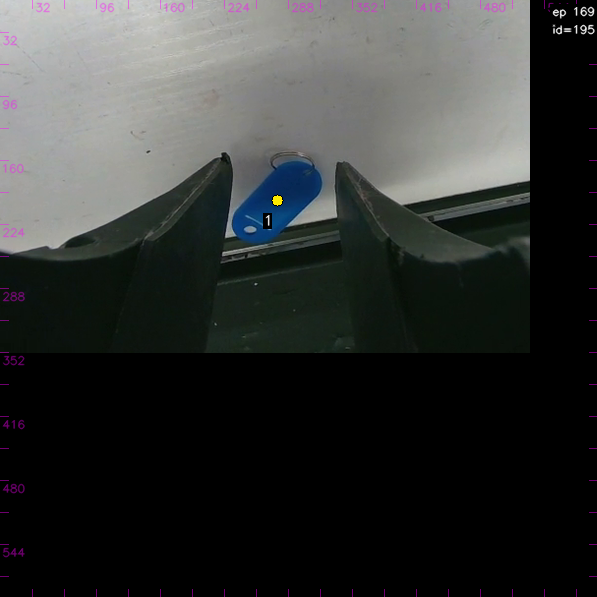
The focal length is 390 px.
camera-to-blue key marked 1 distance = 16.7 cm
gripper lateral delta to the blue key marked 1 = 0.2 cm left
